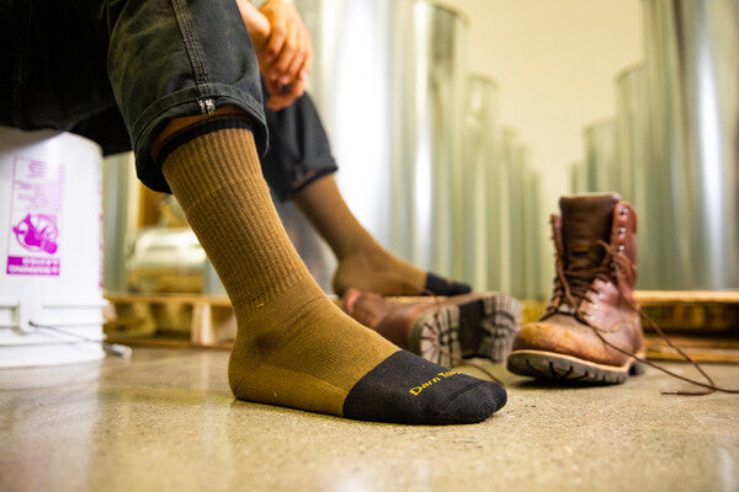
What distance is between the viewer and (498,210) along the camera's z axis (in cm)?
282

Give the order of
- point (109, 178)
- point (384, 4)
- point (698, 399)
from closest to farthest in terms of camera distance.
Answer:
point (698, 399) < point (384, 4) < point (109, 178)

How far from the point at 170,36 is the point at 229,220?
0.51ft

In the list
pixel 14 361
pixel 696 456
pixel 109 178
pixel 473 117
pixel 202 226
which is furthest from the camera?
pixel 473 117

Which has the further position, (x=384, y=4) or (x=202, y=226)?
(x=384, y=4)

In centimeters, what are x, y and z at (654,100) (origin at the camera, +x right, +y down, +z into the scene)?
(69, -36, 135)

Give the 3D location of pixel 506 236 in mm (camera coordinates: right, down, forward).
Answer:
(725, -49, 2934)

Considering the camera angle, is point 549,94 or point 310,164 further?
point 549,94

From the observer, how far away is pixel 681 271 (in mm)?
1221

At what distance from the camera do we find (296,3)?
120 cm

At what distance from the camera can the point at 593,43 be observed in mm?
2879

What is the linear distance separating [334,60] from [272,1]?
525 mm

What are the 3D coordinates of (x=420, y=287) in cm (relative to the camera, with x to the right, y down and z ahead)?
(8, 7, 88)

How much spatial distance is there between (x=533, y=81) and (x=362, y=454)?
10.2 ft

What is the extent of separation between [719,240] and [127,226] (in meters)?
1.65

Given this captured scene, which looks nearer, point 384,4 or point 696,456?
point 696,456

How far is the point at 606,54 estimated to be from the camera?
9.46ft

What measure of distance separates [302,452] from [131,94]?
314 mm

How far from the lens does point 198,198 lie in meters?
0.47

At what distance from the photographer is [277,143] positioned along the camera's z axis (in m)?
0.91

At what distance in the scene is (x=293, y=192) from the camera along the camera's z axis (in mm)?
915

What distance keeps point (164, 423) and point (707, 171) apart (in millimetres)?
1190

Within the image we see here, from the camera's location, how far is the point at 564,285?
2.33 ft
